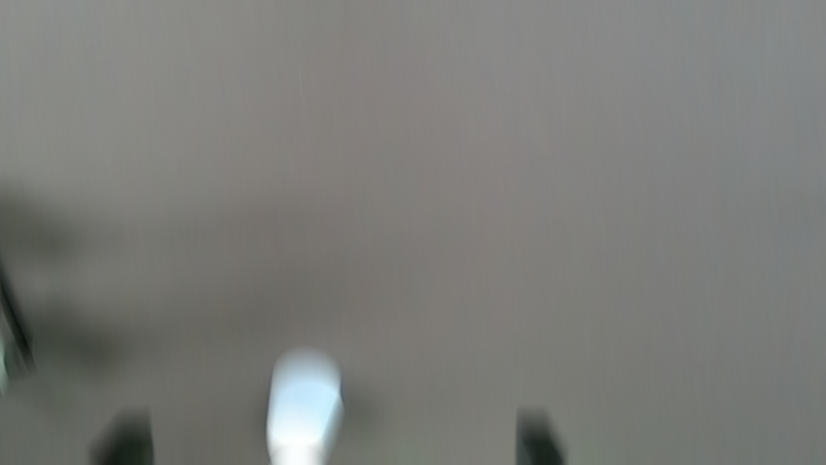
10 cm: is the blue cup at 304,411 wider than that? nope
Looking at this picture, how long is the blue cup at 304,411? 10.6 cm
